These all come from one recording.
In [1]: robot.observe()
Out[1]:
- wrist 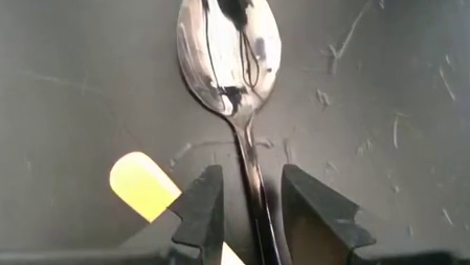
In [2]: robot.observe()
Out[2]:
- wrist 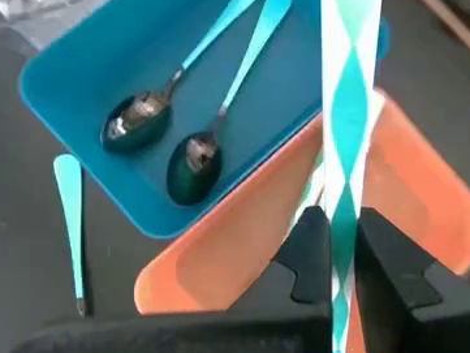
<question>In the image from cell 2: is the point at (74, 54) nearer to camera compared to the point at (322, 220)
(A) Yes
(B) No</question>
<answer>(B)</answer>
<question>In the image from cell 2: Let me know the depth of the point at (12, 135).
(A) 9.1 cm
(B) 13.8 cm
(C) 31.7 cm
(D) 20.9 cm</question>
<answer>(C)</answer>
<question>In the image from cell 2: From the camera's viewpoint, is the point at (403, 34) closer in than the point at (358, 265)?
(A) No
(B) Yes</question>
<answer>(A)</answer>
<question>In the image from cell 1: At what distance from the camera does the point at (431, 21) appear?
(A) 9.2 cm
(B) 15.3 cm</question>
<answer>(B)</answer>
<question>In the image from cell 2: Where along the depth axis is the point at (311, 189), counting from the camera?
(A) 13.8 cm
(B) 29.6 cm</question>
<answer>(B)</answer>
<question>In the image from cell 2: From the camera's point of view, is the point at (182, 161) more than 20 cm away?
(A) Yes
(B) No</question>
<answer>(A)</answer>
